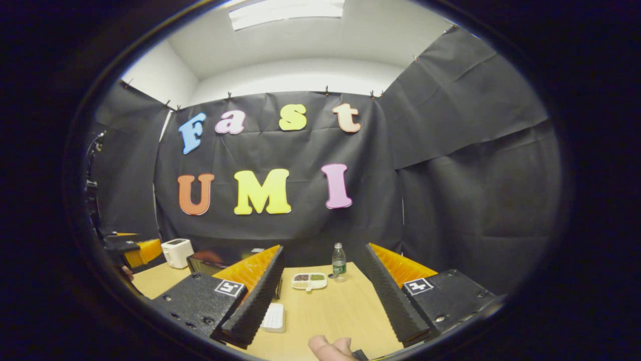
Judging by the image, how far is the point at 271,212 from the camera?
0.934m

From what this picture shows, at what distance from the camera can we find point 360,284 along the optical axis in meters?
0.555

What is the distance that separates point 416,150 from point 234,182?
1123 millimetres

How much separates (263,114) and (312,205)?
2.663 ft

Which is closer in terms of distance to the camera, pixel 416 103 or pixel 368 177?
pixel 416 103

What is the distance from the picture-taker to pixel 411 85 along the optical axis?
0.715 meters

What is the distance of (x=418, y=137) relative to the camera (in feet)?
2.542

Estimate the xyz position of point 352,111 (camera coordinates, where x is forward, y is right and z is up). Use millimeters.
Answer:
(1095, 237, 618)

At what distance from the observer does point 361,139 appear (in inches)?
41.00

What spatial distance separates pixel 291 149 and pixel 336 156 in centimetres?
30.0

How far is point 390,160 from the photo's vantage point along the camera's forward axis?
1044 millimetres

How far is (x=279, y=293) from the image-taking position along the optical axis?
1.646 ft

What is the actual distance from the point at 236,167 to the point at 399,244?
1.237m

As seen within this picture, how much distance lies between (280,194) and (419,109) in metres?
1.025

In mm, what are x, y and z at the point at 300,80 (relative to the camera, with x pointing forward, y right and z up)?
(1125, -185, 1017)

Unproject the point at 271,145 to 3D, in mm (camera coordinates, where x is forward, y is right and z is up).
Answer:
(1007, -329, 285)

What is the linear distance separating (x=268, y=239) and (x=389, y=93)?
143.0 centimetres

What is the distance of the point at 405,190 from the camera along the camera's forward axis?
0.949m

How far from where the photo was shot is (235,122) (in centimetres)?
96.6

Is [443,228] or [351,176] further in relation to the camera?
[351,176]

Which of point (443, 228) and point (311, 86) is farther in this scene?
point (311, 86)
